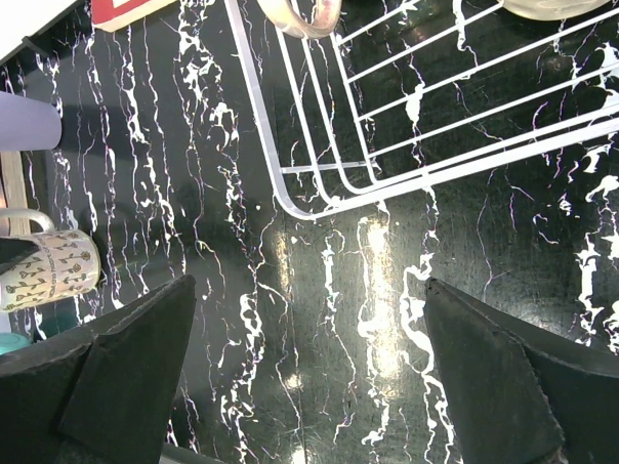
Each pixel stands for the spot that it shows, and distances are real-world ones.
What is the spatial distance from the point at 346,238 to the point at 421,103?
121 millimetres

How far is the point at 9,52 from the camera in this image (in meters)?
0.53

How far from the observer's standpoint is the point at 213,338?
1.432 ft

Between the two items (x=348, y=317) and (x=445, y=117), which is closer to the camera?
(x=445, y=117)

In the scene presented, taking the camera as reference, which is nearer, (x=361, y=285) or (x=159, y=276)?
(x=361, y=285)

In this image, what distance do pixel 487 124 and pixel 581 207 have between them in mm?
81

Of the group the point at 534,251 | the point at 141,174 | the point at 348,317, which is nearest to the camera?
the point at 534,251

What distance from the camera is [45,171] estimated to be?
0.57 meters

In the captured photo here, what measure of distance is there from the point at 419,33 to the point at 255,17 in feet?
0.50

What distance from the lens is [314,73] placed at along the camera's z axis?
1.104 feet

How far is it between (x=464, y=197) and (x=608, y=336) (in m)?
0.13

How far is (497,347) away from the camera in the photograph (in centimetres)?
9.0

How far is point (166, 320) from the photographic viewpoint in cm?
12.1

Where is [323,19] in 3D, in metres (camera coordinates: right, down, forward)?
(0.009, -0.145, 0.274)

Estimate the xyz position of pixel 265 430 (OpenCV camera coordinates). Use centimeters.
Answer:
(-4.6, 20.8, 41.6)

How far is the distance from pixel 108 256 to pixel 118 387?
47.6cm

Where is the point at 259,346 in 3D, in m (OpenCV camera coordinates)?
(-0.050, 0.116, 0.405)

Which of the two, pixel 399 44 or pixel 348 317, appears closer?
pixel 399 44

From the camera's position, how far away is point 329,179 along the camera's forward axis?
34.3cm

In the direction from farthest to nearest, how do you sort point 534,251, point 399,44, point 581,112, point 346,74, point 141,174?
point 141,174
point 346,74
point 399,44
point 534,251
point 581,112

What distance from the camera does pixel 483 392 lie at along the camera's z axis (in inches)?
3.84

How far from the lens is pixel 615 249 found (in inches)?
9.75

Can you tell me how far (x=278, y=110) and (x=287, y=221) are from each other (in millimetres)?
100
